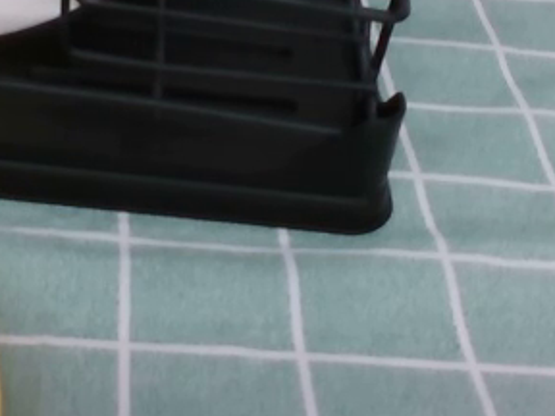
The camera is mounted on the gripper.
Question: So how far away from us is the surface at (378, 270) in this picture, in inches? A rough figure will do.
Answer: About 13 inches.

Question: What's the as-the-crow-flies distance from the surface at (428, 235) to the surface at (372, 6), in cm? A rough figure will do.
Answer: About 11 centimetres.

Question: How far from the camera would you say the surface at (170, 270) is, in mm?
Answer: About 304 millimetres.

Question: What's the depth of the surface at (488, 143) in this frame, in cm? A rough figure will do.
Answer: About 37 centimetres.

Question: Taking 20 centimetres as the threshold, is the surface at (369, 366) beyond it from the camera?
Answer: Yes.

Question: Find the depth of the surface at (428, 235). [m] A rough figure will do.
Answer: About 0.33 metres.

